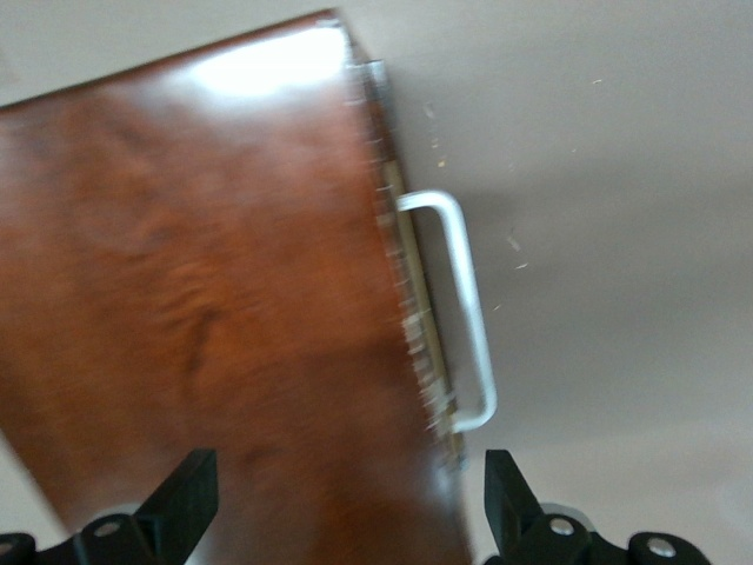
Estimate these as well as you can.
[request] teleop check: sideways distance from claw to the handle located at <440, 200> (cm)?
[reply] Something like 4.4 centimetres right.
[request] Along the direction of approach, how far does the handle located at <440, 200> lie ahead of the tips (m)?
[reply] Still 0.104 metres.
